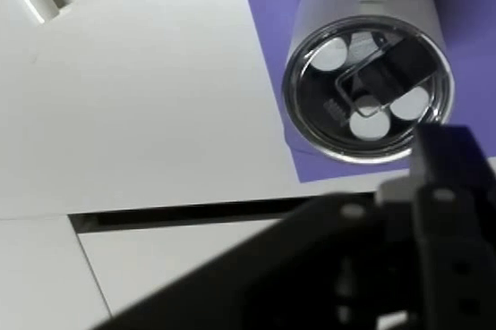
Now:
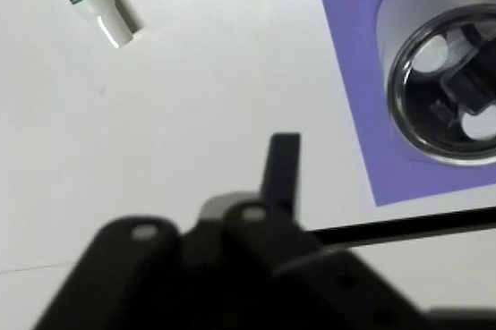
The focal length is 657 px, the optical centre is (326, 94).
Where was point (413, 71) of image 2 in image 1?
[310, 70]
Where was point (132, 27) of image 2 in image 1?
[58, 2]
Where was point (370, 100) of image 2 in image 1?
hidden
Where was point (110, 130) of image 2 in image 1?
[42, 99]
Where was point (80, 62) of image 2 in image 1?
[9, 32]
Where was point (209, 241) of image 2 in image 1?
on the gripper
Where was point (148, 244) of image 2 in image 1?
on the gripper
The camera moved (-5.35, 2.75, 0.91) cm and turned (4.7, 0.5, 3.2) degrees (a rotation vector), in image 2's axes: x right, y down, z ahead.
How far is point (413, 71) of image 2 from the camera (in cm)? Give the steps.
In image 1: (310, 70)
Lens distortion: small
With the camera's turn undone = (310, 70) rotated by (-4.7, -0.5, -3.2) degrees = (304, 125)
Disparity in x = 304 − 413 = -109 px
Pixels from centre = 304 − 326 = -22 px
Depth = (focal length × move right − pixels from centre × move ahead) / disparity = (657 × (-5.35) − (-22) × 0.91) / (-109) = (-3514.95 − (-20.02)) / (-109) = -3494.93 / (-109) = 32.1 cm
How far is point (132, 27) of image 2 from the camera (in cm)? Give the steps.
In image 1: (58, 2)
Lens distortion: small
With the camera's turn undone = (58, 2) rotated by (-4.7, -0.5, -3.2) degrees = (50, 71)
Disparity in x = 50 − 132 = -82 px
Pixels from centre = 50 − 326 = -276 px
Depth = (focal length × move right − pixels from centre × move ahead) / disparity = (657 × (-5.35) − (-276) × 0.91) / (-82) = (-3514.95 − (-251.16)) / (-82) = -3263.79 / (-82) = 39.8 cm
